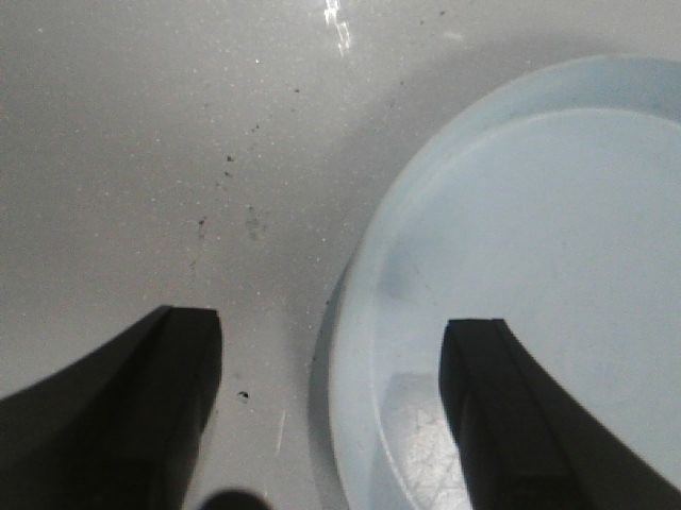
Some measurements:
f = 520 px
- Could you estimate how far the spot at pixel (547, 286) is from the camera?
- 0.164 m
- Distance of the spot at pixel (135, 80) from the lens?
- 0.150 m
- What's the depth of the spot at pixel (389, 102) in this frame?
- 0.159 m
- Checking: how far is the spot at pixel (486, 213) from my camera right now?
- 0.163 m
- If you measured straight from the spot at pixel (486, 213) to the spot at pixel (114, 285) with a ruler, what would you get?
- 0.112 m
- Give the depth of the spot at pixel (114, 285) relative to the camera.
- 0.148 m
